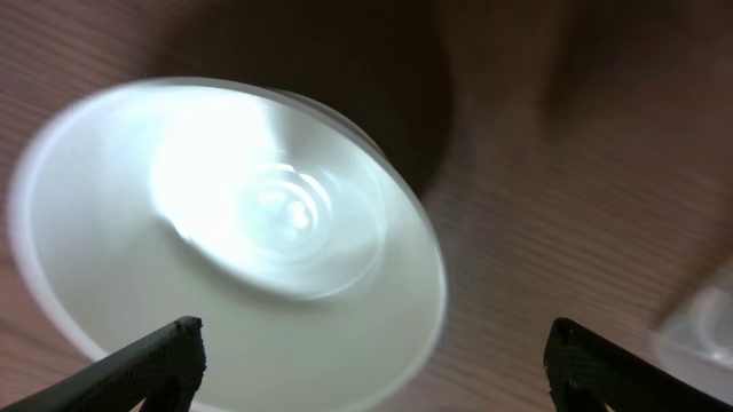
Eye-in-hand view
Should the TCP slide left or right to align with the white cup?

left

